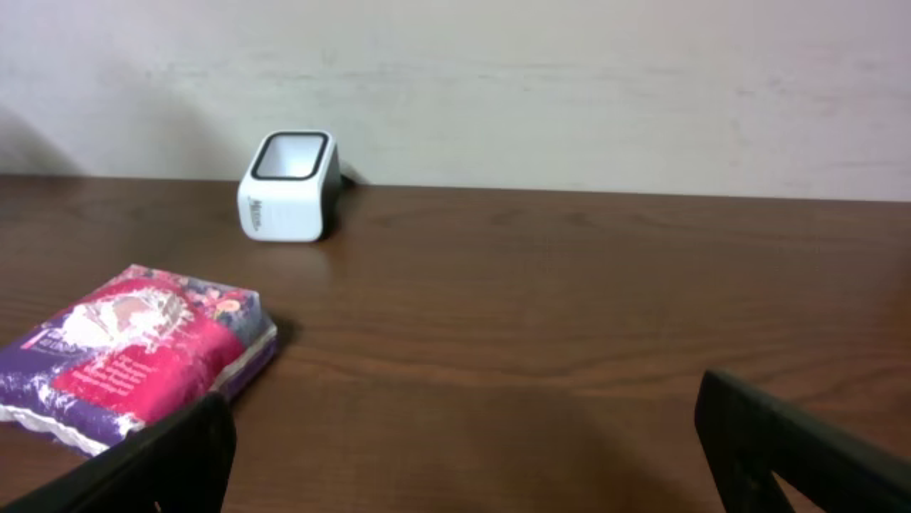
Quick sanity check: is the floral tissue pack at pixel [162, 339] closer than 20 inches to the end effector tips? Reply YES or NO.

YES

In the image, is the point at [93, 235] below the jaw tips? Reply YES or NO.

NO

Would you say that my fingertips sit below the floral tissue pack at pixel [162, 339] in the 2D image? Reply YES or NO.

YES

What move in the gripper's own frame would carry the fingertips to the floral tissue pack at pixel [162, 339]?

6.9 inches left, 3.5 inches down, 6.1 inches forward

